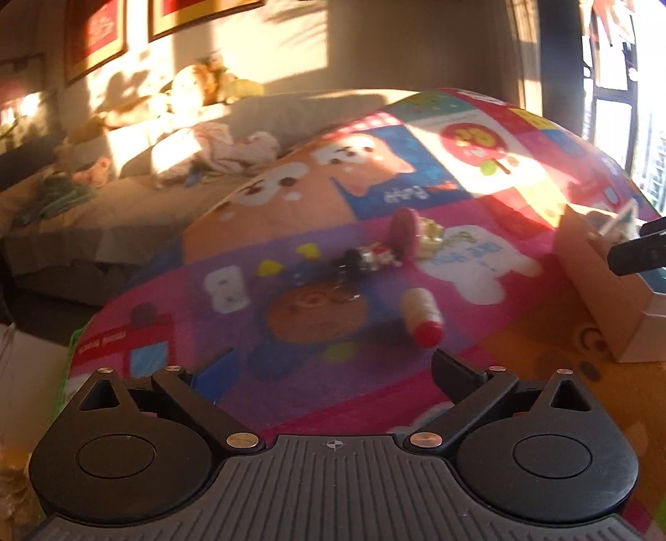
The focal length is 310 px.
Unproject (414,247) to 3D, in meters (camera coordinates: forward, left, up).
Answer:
(0.290, -0.077, 0.025)

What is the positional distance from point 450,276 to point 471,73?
52.42 inches

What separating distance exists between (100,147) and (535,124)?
1.972m

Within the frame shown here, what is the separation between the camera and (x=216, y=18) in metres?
1.097

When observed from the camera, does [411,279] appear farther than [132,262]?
No

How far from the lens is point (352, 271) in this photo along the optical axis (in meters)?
0.275

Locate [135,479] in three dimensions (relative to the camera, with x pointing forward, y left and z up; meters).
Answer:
(0.040, 0.037, -0.039)

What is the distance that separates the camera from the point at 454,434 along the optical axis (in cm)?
6.1

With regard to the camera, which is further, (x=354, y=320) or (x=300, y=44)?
(x=300, y=44)

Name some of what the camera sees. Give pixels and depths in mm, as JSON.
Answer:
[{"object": "box", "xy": [600, 286], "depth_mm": 208}, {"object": "pink-and-yellow packet", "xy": [410, 231], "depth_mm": 293}, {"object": "colourful cartoon mat", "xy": [291, 232], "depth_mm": 326}, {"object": "red cap", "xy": [428, 334], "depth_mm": 201}, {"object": "grey sofa", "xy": [124, 199], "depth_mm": 939}]

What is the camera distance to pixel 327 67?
3.962 ft

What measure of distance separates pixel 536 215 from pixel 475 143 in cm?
17.0

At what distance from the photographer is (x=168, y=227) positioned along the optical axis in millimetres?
746

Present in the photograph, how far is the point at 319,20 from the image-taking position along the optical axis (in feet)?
3.567

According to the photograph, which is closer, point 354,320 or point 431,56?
point 354,320

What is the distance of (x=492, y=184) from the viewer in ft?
1.410

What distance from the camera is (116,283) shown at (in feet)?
2.726

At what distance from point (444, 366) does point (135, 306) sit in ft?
0.905
